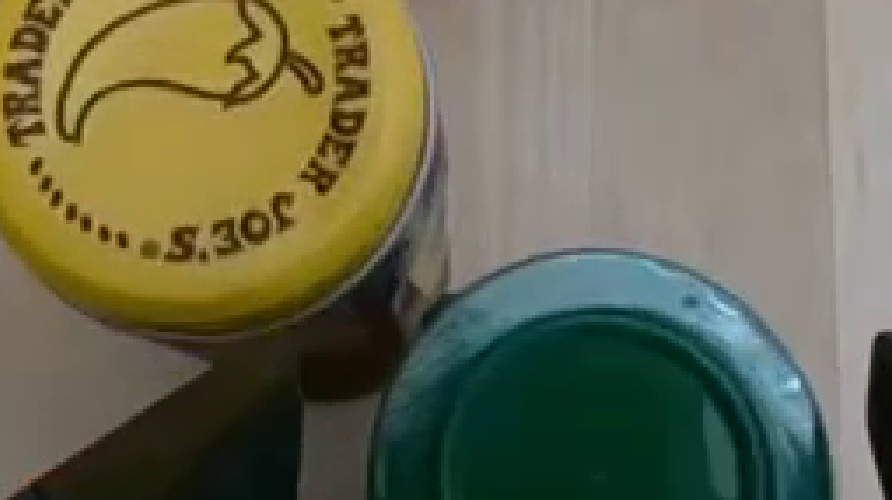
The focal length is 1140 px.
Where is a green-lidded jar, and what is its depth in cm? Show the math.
Location: (596, 477)
Endpoints: (369, 487), (830, 487)
Size in the image = 830 - 369 = 461 px
True size ≈ 4.4 cm
Distance from the camera = focal length * true size / size in the image = 1140 * 4.4 / 461 = 10.9 cm
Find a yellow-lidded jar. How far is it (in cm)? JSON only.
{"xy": [190, 103], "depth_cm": 11.7}
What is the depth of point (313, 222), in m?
0.115
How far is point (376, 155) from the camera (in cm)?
11.7
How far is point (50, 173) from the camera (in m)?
0.115
